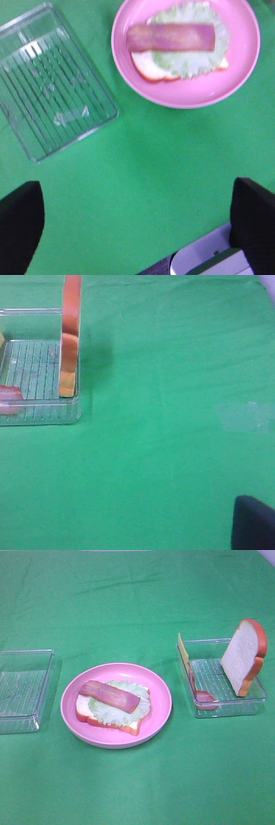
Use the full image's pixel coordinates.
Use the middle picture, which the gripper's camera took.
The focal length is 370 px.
**Question:** Tell me the sideways distance I'd have to cover to line up with the tray at pixel (30, 411). Reply in plain English.
**Answer:** Roughly 86 mm to the left for the tray at pixel (30, 411).

**Question:** How far from the camera would you say the tray at pixel (30, 411) is? Reply in plain English.
**Answer:** It's about 444 mm away.

